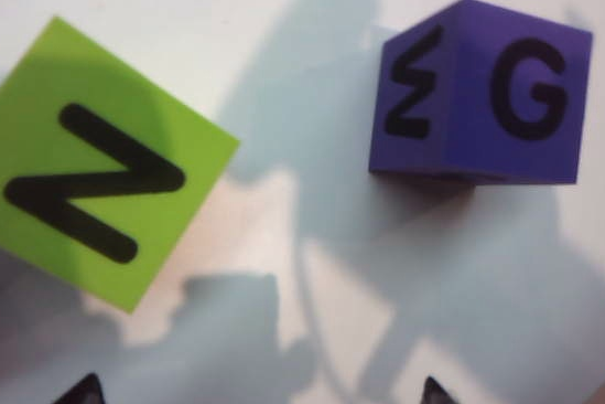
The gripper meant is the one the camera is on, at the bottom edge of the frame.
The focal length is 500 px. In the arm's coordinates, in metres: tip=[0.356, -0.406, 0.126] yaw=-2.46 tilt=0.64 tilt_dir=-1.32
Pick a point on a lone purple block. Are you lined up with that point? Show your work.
Lone purple block: pixel (482, 92)
Spot straight below the gripper: (210, 317)
Offset right in the image ≈ 0.071 m
Offset up in the image ≈ 0.074 m
Image right, in the arm's axes = (cos(yaw), sin(yaw)) = (cos(-2.46), sin(-2.46)) = (-0.777, -0.630)
Image up, in the arm's axes = (-sin(yaw), cos(yaw)) = (0.630, -0.777)
Move = offset right × image right + offset up × image up = 0.071 × (-0.777, -0.630) + 0.074 × (0.630, -0.777) = (-0.009, -0.102) m
New position = tip + move = (0.356, -0.406) + (-0.009, -0.102) = (0.347, -0.508) m
Length of the move = √((-0.009)² + (-0.102)²) = 0.102 m
Lined up (within 0.02 m)? 0.102 ≥ 0.02, so no
